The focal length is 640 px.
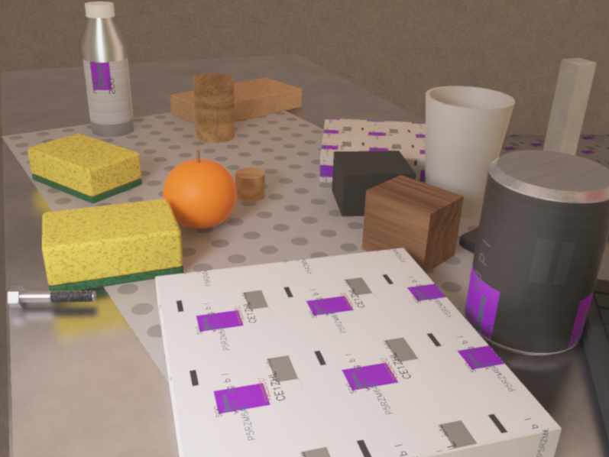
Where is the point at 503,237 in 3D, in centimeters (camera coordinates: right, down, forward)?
(11.5, 0.5, 36.8)

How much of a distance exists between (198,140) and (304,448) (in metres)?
0.50

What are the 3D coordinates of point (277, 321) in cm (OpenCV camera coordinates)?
(-1.6, 5.5, 38.0)

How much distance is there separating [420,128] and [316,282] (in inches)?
13.33

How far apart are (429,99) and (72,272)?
1.031ft

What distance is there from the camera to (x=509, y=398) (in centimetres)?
32.5

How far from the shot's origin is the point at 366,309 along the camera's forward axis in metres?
0.39

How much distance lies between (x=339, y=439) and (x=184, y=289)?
0.516 ft

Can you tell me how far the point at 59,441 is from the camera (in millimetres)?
320

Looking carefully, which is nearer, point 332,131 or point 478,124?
point 478,124

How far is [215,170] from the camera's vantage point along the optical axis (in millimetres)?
510

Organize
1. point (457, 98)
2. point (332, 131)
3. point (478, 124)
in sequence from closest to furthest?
1. point (478, 124)
2. point (457, 98)
3. point (332, 131)

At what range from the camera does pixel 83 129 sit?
755 millimetres

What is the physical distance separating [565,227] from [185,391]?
0.22m

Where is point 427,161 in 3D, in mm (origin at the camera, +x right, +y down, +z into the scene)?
(109, -59, 564)

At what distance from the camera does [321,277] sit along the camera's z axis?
0.43m

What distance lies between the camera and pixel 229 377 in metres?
0.33

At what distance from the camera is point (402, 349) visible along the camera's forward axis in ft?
1.18

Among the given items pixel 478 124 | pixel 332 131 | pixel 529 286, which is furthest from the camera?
pixel 332 131

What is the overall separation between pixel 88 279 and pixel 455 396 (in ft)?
0.85

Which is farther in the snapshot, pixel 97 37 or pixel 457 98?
pixel 97 37

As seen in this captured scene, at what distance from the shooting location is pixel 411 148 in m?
0.64

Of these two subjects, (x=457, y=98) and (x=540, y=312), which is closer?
(x=540, y=312)
